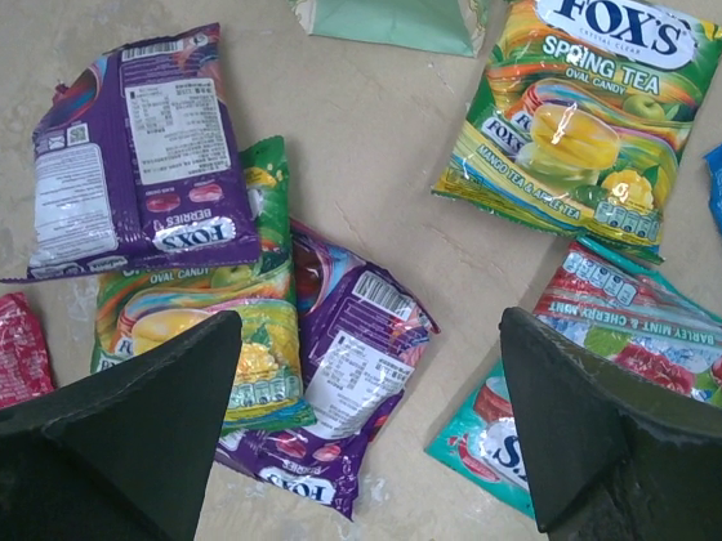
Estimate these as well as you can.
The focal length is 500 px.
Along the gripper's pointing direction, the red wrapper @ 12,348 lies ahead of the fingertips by 79 mm.
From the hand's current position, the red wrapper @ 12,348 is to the left.
